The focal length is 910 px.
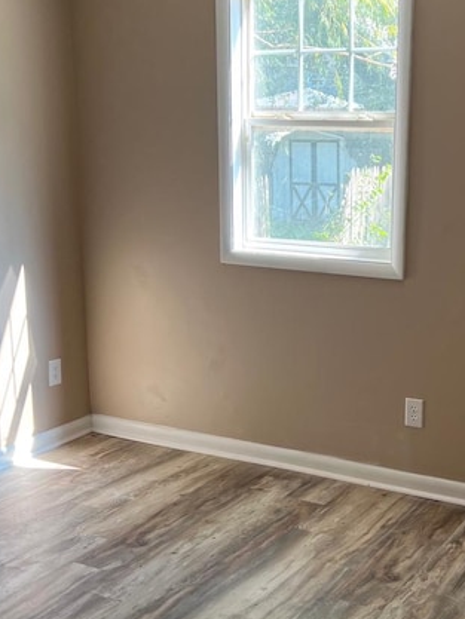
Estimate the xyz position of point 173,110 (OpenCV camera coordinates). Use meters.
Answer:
(-0.27, -0.91, 4.24)

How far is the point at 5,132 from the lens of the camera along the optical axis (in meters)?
4.16

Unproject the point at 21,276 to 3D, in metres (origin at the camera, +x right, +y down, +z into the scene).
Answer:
(-0.97, -0.15, 4.32)

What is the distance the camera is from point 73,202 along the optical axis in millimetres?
4585

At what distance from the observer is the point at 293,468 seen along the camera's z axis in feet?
13.7

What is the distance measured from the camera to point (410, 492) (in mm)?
3857

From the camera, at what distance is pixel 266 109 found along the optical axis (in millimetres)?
4080

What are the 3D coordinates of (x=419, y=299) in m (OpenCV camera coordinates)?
(0.77, -0.04, 3.71)

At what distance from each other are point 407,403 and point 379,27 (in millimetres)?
1564

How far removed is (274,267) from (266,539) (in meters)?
1.23

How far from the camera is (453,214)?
3566 mm

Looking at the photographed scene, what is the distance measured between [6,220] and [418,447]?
2.09m

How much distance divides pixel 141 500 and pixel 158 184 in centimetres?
148

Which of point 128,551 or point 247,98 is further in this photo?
point 247,98

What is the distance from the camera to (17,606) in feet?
10.0

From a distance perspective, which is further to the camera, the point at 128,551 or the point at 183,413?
the point at 183,413

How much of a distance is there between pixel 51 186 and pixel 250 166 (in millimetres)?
979

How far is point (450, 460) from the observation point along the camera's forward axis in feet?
12.3

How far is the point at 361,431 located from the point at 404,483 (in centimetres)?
29

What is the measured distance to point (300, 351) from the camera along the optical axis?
4076 mm

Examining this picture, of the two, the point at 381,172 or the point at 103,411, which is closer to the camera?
the point at 381,172
